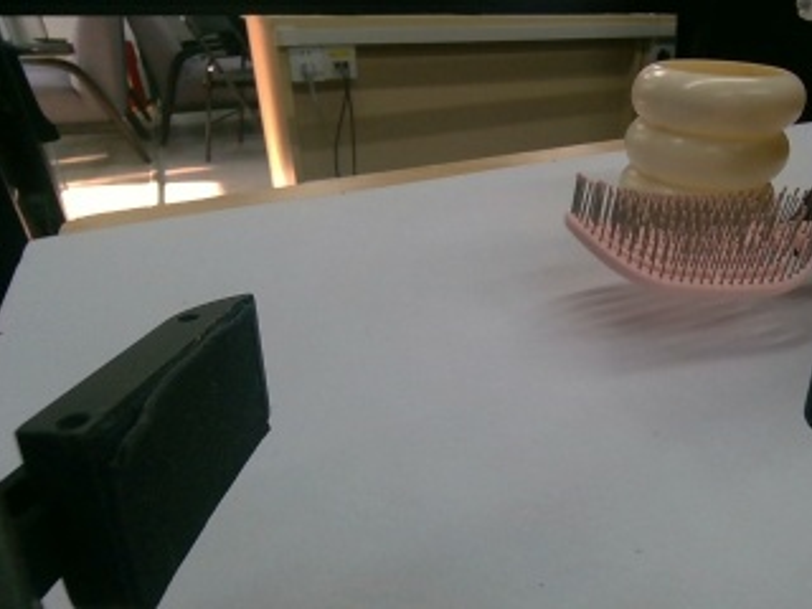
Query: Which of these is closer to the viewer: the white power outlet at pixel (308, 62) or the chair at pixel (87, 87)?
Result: The white power outlet
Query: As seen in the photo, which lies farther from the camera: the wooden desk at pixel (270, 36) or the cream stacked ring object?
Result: The wooden desk
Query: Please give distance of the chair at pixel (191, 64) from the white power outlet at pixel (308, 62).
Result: 229.3 cm
